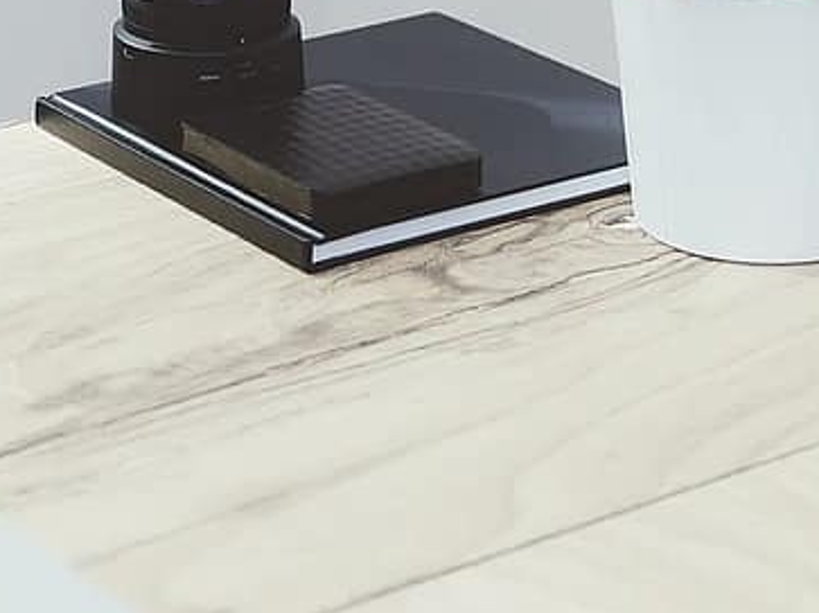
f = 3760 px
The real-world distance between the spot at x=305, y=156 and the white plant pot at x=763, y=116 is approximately 0.6 ft.
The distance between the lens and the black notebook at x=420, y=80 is 5.5 ft.
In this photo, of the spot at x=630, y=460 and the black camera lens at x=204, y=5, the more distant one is the black camera lens at x=204, y=5.
